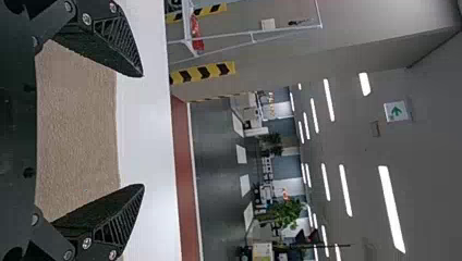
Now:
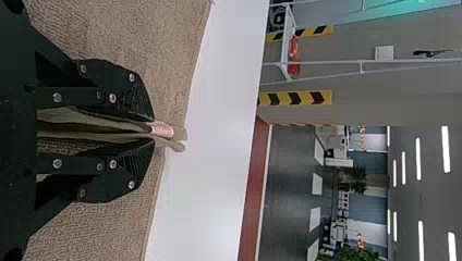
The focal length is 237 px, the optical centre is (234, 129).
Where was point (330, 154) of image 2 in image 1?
[248, 126]
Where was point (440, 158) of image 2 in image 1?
[327, 110]
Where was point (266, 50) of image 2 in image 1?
[169, 30]
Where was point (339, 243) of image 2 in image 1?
[269, 200]
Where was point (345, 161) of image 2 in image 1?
[262, 129]
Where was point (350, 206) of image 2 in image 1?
[273, 168]
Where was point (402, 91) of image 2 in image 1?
[285, 55]
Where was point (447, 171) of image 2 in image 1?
[333, 120]
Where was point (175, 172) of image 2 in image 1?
[120, 86]
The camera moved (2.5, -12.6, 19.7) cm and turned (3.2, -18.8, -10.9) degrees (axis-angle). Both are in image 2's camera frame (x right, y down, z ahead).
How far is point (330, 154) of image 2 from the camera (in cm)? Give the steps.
Match in image 1: (248, 126)
Lens distortion: small
Corrected for the turn = (248, 126) rotated by (-3.2, 18.8, 10.9) degrees = (329, 150)
Shift in y = 150 - 154 = -4 px, too small to triangulate
Estimated depth ≈ 864.4 cm
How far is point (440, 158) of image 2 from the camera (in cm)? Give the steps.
Match in image 1: (327, 110)
Lens distortion: small
Corrected for the turn = (327, 110) rotated by (-3.2, 18.8, 10.9) degrees = (435, 151)
Shift in y = 151 - 158 = -7 px, too small to triangulate
Estimated depth ≈ 529.7 cm
